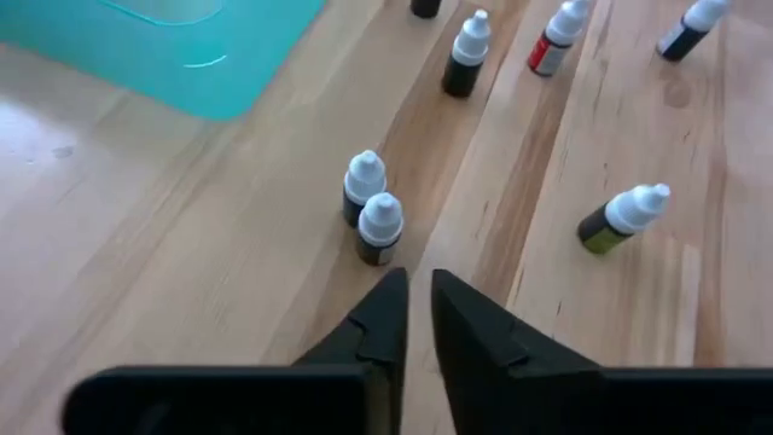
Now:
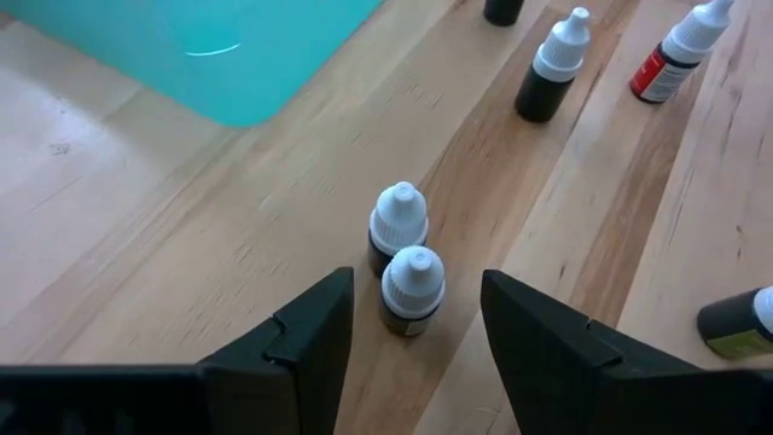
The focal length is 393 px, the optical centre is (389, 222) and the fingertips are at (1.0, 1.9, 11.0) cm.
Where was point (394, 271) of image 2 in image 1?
[368, 211]
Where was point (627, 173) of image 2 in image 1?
[529, 131]
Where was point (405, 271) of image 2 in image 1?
[375, 209]
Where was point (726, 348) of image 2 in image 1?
[594, 245]
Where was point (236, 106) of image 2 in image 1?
[220, 104]
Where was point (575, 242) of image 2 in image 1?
[494, 185]
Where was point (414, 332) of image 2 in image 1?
[385, 261]
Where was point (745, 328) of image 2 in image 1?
[602, 228]
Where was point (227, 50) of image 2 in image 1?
[217, 61]
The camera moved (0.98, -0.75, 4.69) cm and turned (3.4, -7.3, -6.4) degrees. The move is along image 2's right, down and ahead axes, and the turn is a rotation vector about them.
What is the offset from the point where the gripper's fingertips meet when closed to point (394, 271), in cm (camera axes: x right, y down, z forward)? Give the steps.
Same point in image 1: (368, 211)
Lens distortion: small
Without the rotation = (368, 211) rotated by (-3.4, 7.3, 6.4) degrees = (418, 235)
Shift in y = 235 - 271 = -36 px
Pixels from centre = 235 - 222 = 13 px
Depth = (focal length * move down - pixels from centre * move ahead) / shift = (393 * (-0.75) - 13 * 4.69) / (-36) = (-294.75 - 60.97) / (-36) = -355.72 / (-36) = 9.9 cm
Right of the camera = (x - centre x) * depth / focal length = (394 - 389) * 9.9 / 393 = 0.1 cm
Down from the camera = (y - centre y) * depth / focal length = (271 - 222) * 9.9 / 393 = 1.2 cm
From the fingertips = (right, down, depth) - fingertips = (0.1, 1.2, 9.9) - (1.0, 1.9, 11.0) = (-0.9, -0.7, -1.1) cm
Between the fingers? yes
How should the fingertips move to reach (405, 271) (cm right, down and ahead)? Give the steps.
Same point in image 1: (375, 209)
Lens distortion: small
Without the rotation = (375, 209) rotated by (-3.4, 7.3, 6.4) degrees = (425, 234)
Shift in y = 234 - 271 = -37 px
Pixels from centre = 234 - 222 = 12 px
Depth = (focal length * move down - pixels from centre * move ahead) / shift = (393 * (-0.75) - 12 * 4.69) / (-37) = (-294.75 - 56.28) / (-37) = -351.03 / (-37) = 9.5 cm
Right of the camera = (x - centre x) * depth / focal length = (405 - 389) * 9.5 / 393 = 0.4 cm
Down from the camera = (y - centre y) * depth / focal length = (271 - 222) * 9.5 / 393 = 1.2 cm
From the fingertips = (right, down, depth) - fingertips = (0.4, 1.2, 9.5) - (1.0, 1.9, 11.0) = (-0.6, -0.7, -1.5) cm
Between the fingers? maybe
